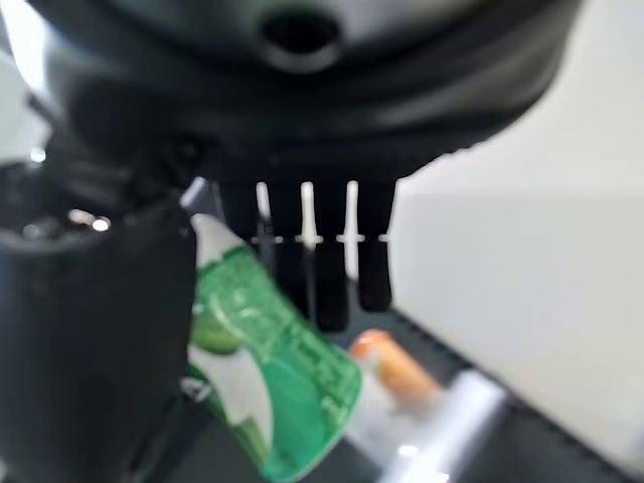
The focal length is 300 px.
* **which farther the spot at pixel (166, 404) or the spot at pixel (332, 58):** The spot at pixel (166, 404).
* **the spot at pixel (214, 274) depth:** 8 centimetres.
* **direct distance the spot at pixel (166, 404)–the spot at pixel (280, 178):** 6 centimetres.
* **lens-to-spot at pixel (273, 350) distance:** 9 centimetres.
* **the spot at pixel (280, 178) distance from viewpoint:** 8 centimetres.
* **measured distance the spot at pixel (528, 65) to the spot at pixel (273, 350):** 9 centimetres.
